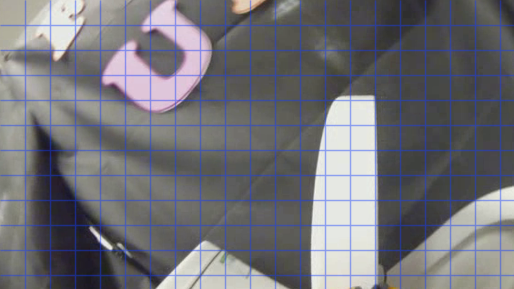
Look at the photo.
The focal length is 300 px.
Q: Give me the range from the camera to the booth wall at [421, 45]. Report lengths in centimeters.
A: 66.9 cm from the camera.
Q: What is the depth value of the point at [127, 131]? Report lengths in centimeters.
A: It's about 75.9 cm away.
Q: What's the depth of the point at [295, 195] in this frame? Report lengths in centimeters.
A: That's 69.3 cm.
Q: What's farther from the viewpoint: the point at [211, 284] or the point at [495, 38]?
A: The point at [495, 38] is further away.
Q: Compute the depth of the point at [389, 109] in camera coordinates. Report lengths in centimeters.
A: Its depth is about 66.6 cm.
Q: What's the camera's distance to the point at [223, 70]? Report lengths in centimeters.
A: It's 73.6 cm away.
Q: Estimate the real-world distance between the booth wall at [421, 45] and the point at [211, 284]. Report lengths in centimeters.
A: Close to 79.1 cm.
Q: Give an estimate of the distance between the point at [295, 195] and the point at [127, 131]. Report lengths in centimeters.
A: Somewhere around 49.5 cm.
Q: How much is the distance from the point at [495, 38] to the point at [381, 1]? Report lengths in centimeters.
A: They're about 38.4 cm apart.
